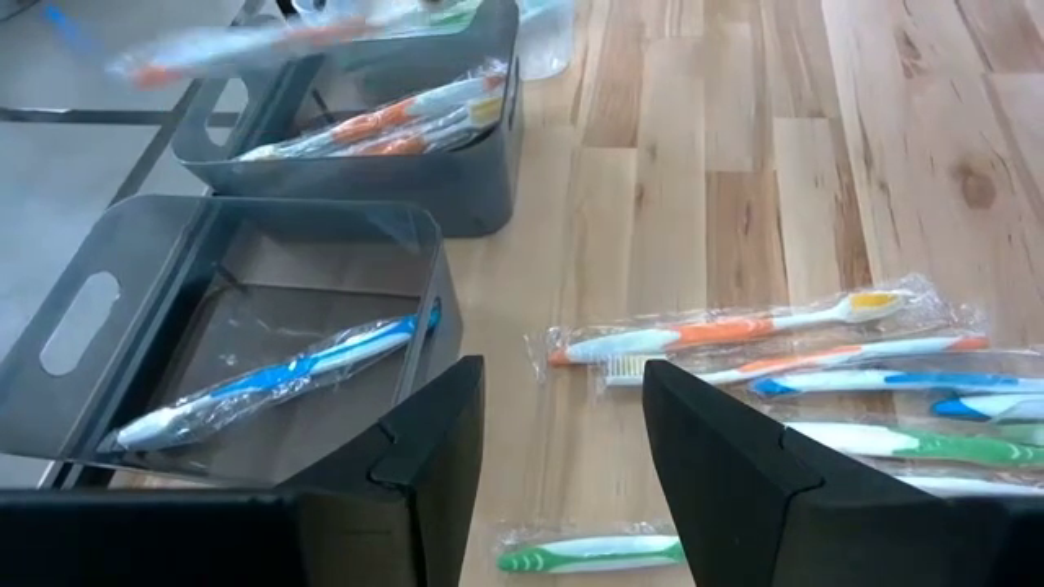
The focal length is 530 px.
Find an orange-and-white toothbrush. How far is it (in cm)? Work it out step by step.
Location: (868, 307)
Edges: (548, 359), (903, 300)
Size in the image = √((903 − 548)² + (359 − 300)²) = 360 px
Physical size ≈ 19.1 cm
Depth = focal length × physical size ÷ size in the image = 530 × 19.1 ÷ 360 = 28.1 cm
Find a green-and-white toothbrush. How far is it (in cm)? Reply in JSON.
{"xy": [607, 553], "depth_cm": 23.7}
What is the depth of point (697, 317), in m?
0.293
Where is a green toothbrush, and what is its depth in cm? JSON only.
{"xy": [857, 439], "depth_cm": 24.3}
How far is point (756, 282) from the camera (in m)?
0.297
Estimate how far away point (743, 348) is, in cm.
27.9
